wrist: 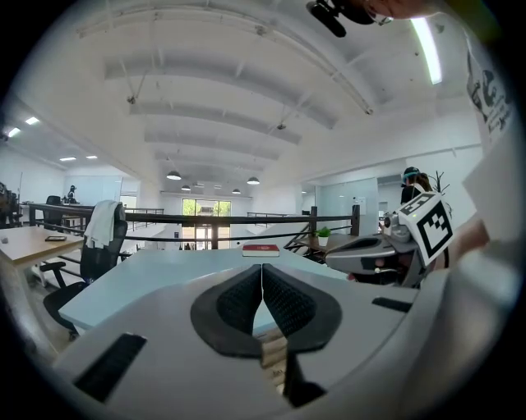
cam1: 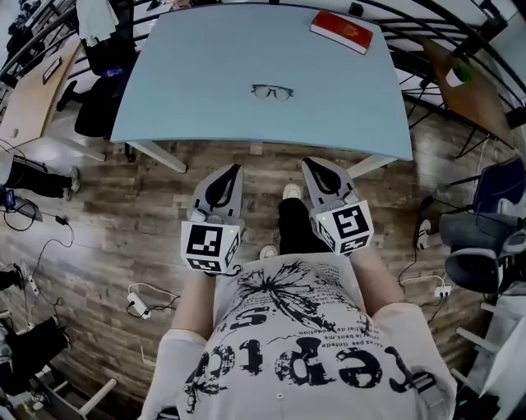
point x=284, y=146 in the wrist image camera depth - 5.06 m
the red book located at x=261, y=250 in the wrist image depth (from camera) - 0.92 m
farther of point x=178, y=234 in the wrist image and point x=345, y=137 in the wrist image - Point x=178, y=234 in the wrist image
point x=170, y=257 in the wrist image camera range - 0.72 m
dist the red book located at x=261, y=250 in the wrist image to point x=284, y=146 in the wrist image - 5.19 m
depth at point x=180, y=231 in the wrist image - 6.80 m
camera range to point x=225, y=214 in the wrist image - 6.91 m
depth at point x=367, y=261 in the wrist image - 0.12 m
